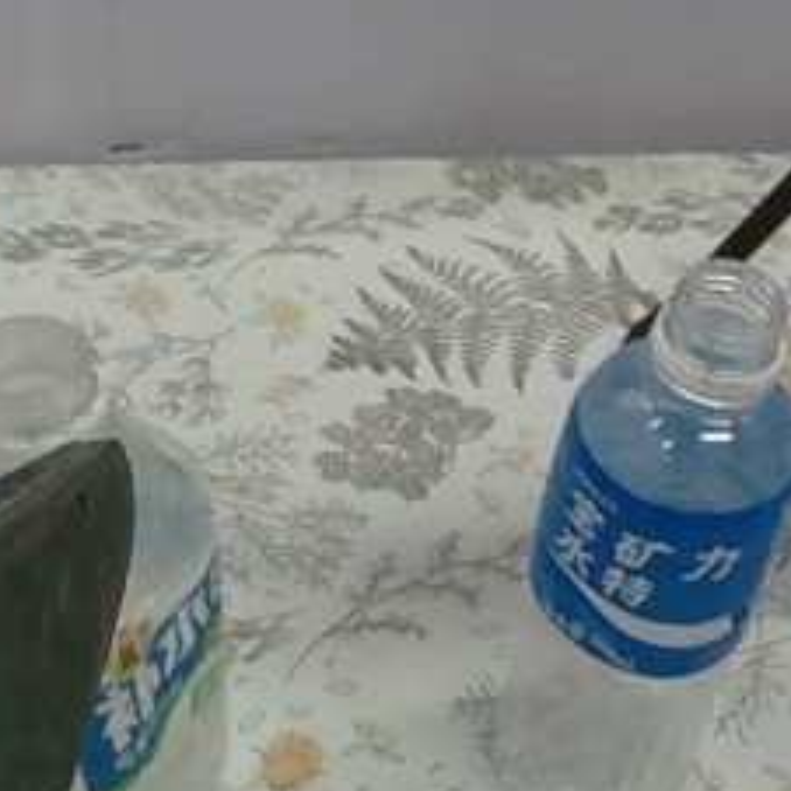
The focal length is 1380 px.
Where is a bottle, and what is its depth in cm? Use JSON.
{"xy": [680, 470], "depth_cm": 32.5}
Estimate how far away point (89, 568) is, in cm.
13.8
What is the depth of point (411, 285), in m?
0.612
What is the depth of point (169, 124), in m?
0.652
